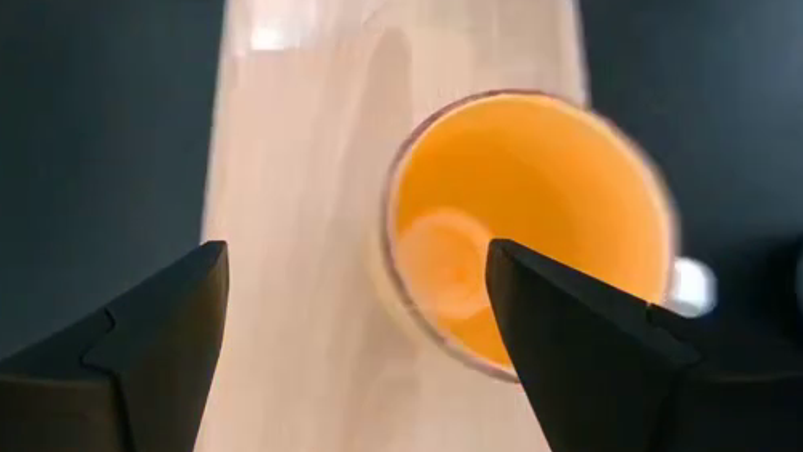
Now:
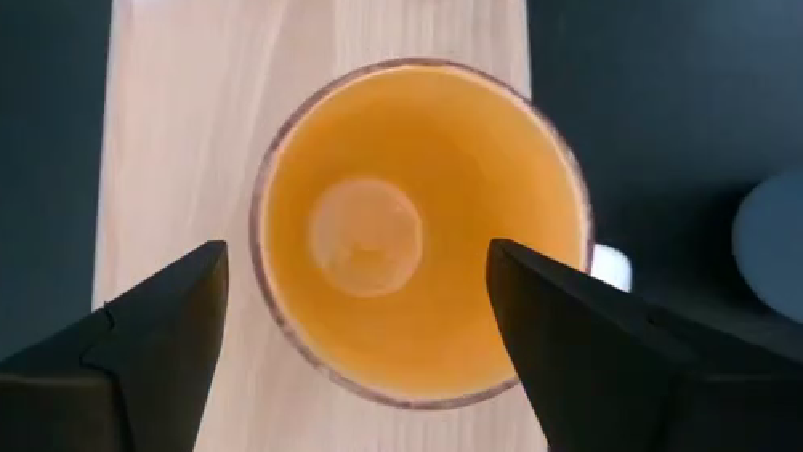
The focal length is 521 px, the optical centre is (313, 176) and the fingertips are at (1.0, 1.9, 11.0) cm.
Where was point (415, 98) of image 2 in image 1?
[505, 129]
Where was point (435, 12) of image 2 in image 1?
[501, 72]
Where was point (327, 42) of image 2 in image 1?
[405, 95]
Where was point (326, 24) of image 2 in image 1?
[404, 81]
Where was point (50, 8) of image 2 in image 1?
[157, 69]
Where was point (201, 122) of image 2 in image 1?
[295, 162]
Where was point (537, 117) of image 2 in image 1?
[618, 137]
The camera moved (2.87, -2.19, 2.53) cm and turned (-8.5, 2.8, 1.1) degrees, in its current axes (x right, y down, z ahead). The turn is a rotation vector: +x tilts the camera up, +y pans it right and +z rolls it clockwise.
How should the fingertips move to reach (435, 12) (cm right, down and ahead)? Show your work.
Match in image 1: (501, 72)
Lens distortion: small
Corrected for the turn = (501, 72) rotated by (8.5, -2.8, -1.1) degrees = (477, -13)
Parallax in x = 477 - 435 = 42 px
Pixels from centre = 477 - 313 = 164 px
Depth = (focal length * move right - pixels from centre * move ahead) / parallax = (521 * 2.87 - 164 * 2.53) / 42 = (1495.27 - 414.92) / 42 = 1080.35 / 42 = 25.7 cm
Right of the camera = (x - centre x) * depth / focal length = (435 - 313) * 25.7 / 521 = 6.0 cm
Down from the camera = (y - centre y) * depth / focal length = (12 - 176) * 25.7 / 521 = -8.1 cm
Offset = (right, down, depth) - fingertips = (6.0, -8.1, 25.7) - (1.0, 1.9, 11.0) = (5.0, -10.0, 14.7) cm
Would closing now pinch that exact spot? no
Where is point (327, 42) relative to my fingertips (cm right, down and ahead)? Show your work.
Match in image 1: (405, 95)
Lens distortion: small
Corrected for the turn = (405, 95) rotated by (8.5, -2.8, -1.1) degrees = (379, 13)
Parallax in x = 379 - 327 = 52 px
Pixels from centre = 379 - 313 = 66 px
Depth = (focal length * move right - pixels from centre * move ahead) / parallax = (521 * 2.87 - 66 * 2.53) / 52 = (1495.27 - 166.98) / 52 = 1328.29 / 52 = 25.5 cm
Right of the camera = (x - centre x) * depth / focal length = (327 - 313) * 25.5 / 521 = 0.7 cm
Down from the camera = (y - centre y) * depth / focal length = (42 - 176) * 25.5 / 521 = -6.6 cm
Offset = (right, down, depth) - fingertips = (0.7, -6.6, 25.5) - (1.0, 1.9, 11.0) = (-0.3, -8.5, 14.5) cm
Would closing now pinch that exact spot? no
